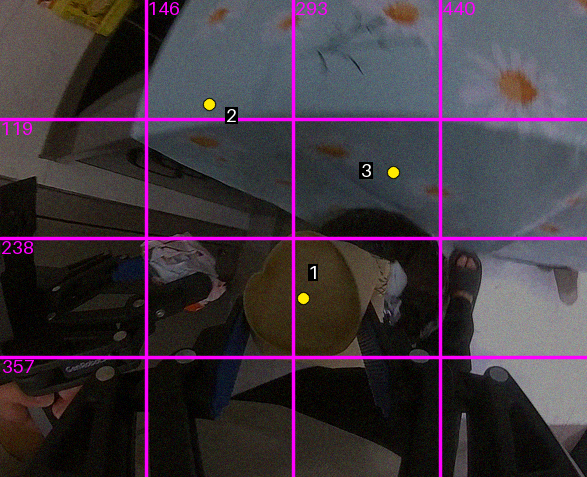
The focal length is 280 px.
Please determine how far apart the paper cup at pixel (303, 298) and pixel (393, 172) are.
13.1 centimeters
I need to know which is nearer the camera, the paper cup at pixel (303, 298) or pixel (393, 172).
the paper cup at pixel (303, 298)
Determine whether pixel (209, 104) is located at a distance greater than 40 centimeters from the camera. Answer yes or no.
no
